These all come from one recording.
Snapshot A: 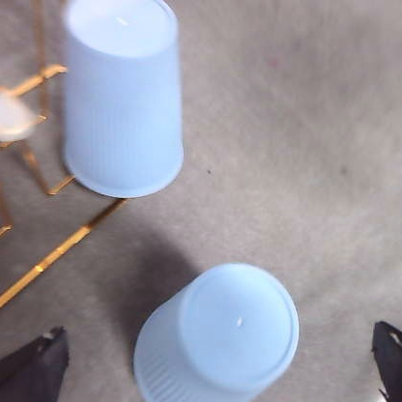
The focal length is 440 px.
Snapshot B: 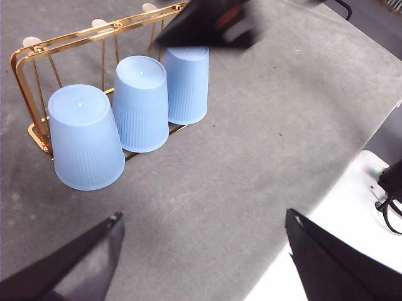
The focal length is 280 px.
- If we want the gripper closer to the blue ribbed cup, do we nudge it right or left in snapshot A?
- Left
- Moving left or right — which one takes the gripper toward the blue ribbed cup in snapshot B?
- Left
